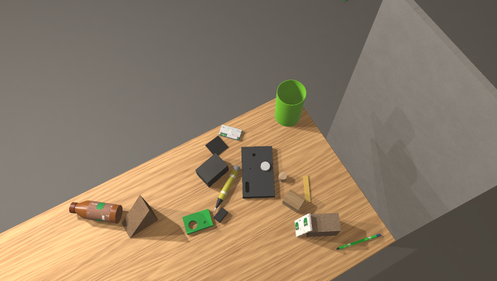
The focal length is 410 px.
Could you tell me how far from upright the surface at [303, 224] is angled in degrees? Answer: Approx. 20 deg
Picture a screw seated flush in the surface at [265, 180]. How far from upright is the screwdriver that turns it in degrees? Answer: Approx. 0 deg
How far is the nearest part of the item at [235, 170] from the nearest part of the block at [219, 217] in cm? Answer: Approx. 0.9 cm
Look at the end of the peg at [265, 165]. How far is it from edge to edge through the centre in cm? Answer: Approx. 2.7 cm
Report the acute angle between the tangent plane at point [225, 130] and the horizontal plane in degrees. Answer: Approx. 0 deg
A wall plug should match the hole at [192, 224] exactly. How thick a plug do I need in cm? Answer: Approx. 2.5 cm
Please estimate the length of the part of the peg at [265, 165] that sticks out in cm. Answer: Approx. 0.7 cm
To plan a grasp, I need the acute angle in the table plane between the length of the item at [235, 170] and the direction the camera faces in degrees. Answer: Approx. 27 deg
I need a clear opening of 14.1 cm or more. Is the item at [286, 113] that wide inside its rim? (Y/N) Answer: N
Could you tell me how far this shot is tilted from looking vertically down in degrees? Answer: Approx. 24 deg
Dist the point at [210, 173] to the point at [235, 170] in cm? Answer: Approx. 7.6 cm
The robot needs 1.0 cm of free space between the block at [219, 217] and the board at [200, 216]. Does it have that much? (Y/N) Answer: N
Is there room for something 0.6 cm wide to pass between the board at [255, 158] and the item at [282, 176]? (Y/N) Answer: Y
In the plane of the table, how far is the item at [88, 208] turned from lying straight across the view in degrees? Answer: Approx. 8 deg
